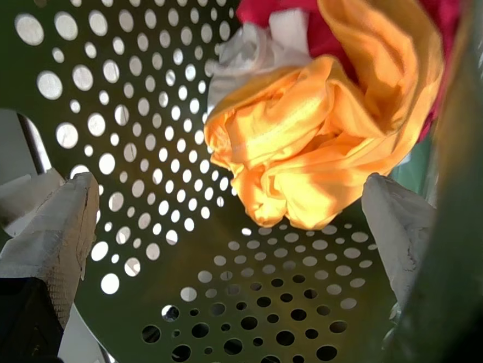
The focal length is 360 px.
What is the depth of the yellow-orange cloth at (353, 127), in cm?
27.9
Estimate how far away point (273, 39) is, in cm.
31.1
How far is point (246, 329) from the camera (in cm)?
34.6
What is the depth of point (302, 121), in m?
0.268
